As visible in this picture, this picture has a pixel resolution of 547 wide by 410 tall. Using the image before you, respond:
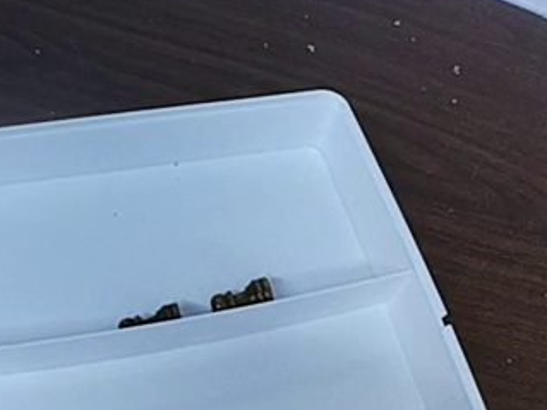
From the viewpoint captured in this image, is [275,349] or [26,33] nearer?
[275,349]

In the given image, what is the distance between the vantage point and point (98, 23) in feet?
1.19

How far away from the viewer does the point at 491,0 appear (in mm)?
486

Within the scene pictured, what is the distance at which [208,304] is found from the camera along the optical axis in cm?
26.7

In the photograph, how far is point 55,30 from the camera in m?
0.35

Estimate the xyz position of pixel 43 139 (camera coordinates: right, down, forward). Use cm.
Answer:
(-10.9, -3.0, 26.1)

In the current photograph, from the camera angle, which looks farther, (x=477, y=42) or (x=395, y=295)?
(x=477, y=42)

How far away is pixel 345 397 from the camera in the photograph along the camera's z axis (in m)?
0.26

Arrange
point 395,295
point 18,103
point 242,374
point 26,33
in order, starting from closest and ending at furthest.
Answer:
1. point 242,374
2. point 395,295
3. point 18,103
4. point 26,33

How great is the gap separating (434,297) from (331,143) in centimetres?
10.8

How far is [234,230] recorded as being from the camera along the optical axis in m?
0.29

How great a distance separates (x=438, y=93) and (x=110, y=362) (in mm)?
281

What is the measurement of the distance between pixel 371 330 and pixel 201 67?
0.19 meters

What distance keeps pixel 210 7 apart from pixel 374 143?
153mm

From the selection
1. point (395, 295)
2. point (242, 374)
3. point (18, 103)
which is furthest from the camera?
point (18, 103)

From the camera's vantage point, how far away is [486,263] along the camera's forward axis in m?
0.32

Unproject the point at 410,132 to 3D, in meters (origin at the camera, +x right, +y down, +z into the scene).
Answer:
(0.088, -0.045, 0.364)

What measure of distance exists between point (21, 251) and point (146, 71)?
14.3 cm

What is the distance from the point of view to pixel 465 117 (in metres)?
0.39

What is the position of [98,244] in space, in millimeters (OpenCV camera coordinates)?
(-84, 20, 271)

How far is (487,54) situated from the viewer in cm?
43.5

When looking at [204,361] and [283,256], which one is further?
[283,256]
